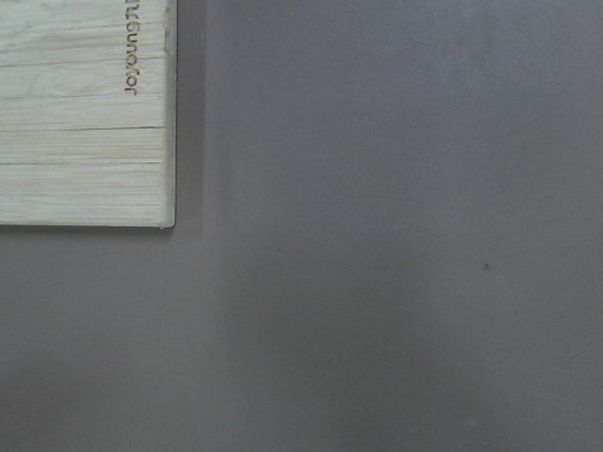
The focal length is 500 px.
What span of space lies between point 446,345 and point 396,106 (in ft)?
0.489

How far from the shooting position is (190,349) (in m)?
0.338

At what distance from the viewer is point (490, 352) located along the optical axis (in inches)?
11.84

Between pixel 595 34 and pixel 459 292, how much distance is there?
166 mm

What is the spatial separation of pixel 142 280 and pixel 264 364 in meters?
0.101

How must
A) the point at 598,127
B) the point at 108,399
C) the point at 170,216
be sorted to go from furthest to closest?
1. the point at 108,399
2. the point at 170,216
3. the point at 598,127

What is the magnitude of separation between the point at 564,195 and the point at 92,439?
1.142ft

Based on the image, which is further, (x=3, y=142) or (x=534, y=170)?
(x=3, y=142)

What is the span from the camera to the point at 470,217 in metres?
0.302

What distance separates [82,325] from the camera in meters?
0.353

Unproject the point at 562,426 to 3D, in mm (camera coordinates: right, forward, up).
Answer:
(151, 293, -116)

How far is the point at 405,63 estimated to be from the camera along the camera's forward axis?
1.012ft

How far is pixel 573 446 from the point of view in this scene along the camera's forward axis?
29.2 centimetres

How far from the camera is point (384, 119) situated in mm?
311

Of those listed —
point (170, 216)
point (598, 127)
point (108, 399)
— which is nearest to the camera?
point (598, 127)

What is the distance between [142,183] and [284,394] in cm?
16.5

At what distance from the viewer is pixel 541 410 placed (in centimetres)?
29.6

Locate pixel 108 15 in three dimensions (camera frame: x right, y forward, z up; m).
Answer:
(-0.126, 0.329, 0.138)

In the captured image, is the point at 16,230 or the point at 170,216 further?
the point at 16,230

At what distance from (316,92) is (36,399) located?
294 millimetres

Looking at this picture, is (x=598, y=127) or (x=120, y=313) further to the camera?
(x=120, y=313)

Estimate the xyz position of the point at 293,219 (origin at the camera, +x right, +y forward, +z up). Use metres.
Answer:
(-0.005, 0.323, 0.004)

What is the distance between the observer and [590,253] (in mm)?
290
